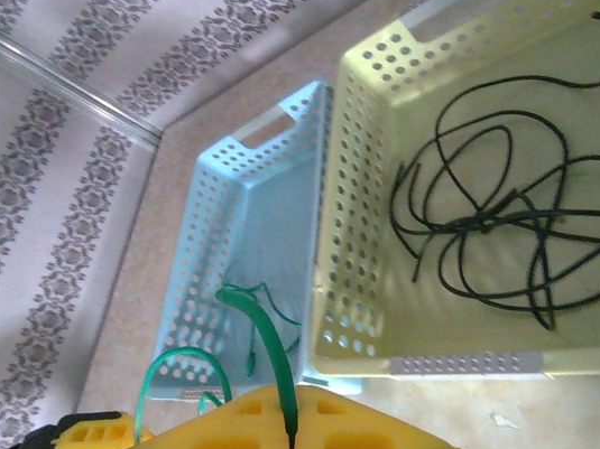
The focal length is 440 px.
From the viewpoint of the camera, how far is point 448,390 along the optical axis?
303 millimetres

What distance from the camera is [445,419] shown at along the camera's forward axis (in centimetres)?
29.6

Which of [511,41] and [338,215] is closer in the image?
[338,215]

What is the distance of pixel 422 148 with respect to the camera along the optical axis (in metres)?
0.401

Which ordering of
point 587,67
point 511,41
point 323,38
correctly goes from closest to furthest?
1. point 587,67
2. point 511,41
3. point 323,38

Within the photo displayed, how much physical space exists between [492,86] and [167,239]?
1.688ft

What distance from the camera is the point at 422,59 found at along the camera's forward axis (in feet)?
1.315

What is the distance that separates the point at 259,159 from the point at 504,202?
0.983 ft

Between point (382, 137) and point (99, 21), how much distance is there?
0.544m

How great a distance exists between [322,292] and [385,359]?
7.6cm

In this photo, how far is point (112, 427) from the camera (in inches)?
9.90

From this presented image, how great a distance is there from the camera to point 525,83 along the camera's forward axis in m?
0.358

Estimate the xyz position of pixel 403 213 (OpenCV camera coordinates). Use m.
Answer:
(0.090, -0.009, 0.391)

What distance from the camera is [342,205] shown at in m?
0.355

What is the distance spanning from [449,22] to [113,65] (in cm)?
62.8

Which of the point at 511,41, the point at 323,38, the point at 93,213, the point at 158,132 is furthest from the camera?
the point at 158,132

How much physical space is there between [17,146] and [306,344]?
0.721 meters

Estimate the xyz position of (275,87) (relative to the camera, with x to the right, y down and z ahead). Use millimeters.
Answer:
(-37, -200, 653)

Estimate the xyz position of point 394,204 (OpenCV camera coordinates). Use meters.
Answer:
(0.084, -0.018, 0.401)

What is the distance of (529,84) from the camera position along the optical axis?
355mm

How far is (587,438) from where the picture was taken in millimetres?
242

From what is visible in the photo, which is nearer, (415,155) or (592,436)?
(592,436)

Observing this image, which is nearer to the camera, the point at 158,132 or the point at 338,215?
the point at 338,215
